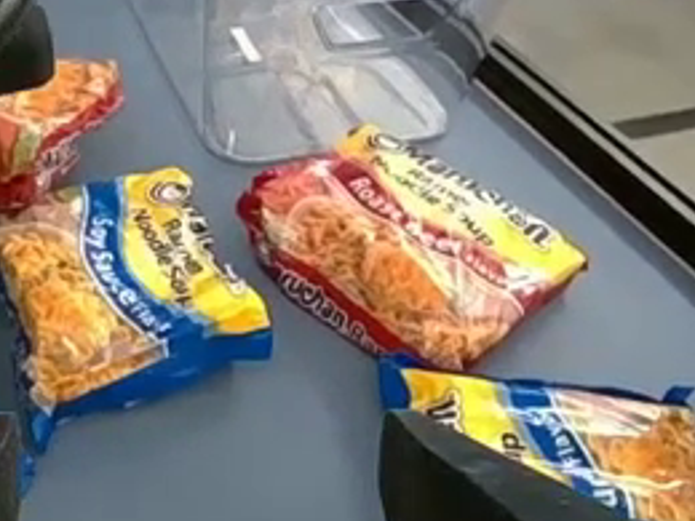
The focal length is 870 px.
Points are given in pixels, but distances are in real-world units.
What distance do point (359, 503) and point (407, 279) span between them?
0.314 ft

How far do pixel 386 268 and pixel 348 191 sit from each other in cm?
4.7

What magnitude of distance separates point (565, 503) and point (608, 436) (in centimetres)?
26.7

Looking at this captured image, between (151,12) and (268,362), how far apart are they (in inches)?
11.62

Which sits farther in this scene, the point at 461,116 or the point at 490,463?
the point at 461,116

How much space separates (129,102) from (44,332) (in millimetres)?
212

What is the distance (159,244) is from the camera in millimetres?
367

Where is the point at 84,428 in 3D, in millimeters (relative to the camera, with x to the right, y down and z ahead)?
(-102, 66, 326)

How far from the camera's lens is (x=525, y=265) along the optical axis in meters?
0.40

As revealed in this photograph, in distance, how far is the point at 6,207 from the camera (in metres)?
0.35

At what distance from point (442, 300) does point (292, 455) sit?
0.09 m

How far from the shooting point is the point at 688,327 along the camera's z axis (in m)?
0.43

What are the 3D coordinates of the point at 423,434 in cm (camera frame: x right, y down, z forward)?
(0.8, 1.9, 10.0)

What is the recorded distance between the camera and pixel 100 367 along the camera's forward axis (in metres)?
0.32

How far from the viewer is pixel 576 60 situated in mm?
2383

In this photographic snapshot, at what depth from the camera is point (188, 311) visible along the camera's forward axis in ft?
1.10

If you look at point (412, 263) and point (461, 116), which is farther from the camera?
point (461, 116)

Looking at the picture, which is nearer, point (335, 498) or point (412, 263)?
point (335, 498)

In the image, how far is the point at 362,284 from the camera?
0.38 metres

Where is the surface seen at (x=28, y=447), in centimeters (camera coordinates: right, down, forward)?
(-12.1, 7.2, 31.4)

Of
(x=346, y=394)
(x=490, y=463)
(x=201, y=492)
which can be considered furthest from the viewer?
(x=346, y=394)

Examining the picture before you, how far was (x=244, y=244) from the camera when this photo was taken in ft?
1.39

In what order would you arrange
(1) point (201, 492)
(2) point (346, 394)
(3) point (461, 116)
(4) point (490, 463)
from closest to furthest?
(4) point (490, 463), (1) point (201, 492), (2) point (346, 394), (3) point (461, 116)
